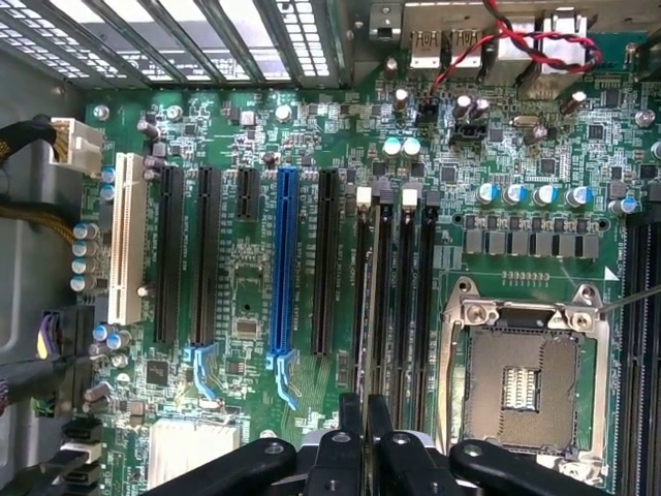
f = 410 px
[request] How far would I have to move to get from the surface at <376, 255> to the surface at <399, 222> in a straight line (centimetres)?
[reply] 2.0
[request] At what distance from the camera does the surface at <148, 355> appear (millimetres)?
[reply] 215
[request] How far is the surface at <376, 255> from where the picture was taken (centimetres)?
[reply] 19.9
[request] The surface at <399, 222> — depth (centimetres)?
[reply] 19.8
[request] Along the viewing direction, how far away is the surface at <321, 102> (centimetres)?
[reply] 20.6
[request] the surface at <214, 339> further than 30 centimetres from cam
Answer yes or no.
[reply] no
